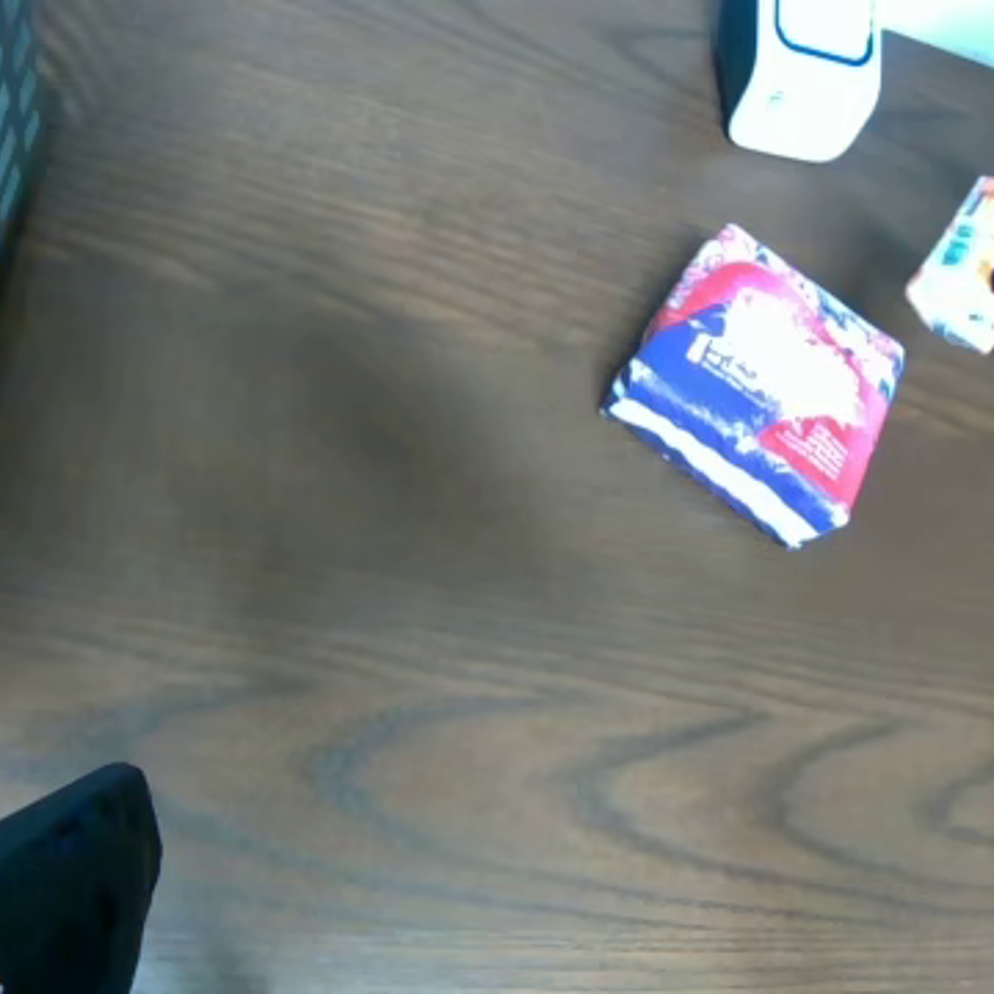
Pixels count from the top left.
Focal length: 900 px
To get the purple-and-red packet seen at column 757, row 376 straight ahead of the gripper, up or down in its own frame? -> down
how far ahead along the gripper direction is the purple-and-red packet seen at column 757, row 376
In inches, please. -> 14.7 inches
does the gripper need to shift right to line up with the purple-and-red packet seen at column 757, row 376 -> yes
